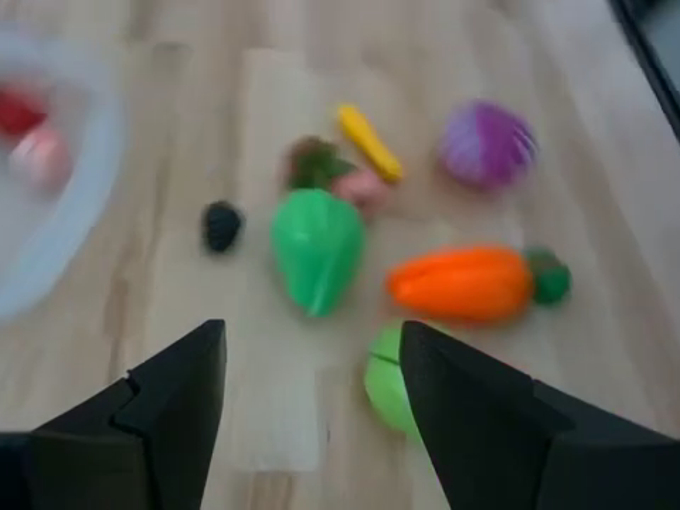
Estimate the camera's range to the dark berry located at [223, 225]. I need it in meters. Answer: 0.25m
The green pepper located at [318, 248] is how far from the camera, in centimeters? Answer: 22cm
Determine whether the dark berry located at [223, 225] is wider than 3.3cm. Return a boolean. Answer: false
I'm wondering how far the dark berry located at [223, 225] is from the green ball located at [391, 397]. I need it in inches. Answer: 5in
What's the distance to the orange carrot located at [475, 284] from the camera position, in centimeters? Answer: 23cm
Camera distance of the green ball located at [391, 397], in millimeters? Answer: 202mm
